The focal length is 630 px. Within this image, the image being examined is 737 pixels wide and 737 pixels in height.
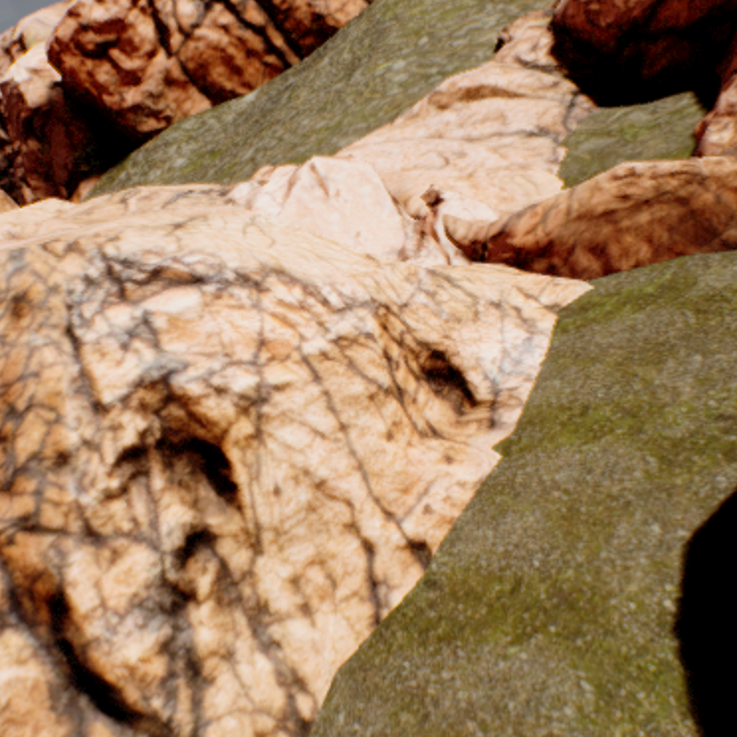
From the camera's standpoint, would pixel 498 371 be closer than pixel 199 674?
No

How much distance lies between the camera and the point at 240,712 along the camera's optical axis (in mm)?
7831

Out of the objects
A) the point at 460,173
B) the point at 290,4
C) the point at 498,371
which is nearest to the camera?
the point at 498,371

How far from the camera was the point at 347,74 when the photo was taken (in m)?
32.8

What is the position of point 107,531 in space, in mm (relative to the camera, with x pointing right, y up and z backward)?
(-3014, -1848, -7353)

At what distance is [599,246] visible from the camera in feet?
41.1

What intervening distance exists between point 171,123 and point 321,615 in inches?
1729

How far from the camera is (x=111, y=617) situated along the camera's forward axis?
23.4 ft

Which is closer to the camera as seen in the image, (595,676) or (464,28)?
(595,676)

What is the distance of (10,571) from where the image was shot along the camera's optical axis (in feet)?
23.2

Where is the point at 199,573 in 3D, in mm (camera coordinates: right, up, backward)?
(-2081, -2452, -7886)

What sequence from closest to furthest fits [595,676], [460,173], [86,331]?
[595,676]
[86,331]
[460,173]

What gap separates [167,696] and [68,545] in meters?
2.01

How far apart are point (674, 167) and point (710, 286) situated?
297 cm

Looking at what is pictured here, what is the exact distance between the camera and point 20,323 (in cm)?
812

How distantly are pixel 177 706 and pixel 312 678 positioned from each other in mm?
1617

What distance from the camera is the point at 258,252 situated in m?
9.58

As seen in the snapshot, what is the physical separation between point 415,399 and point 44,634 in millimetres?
5837

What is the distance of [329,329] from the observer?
30.7ft

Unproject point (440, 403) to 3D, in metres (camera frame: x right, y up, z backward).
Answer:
(1.19, -0.53, -10.88)

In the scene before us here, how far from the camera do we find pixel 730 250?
1095cm

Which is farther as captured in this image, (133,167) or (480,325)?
(133,167)

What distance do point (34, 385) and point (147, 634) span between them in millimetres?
3251
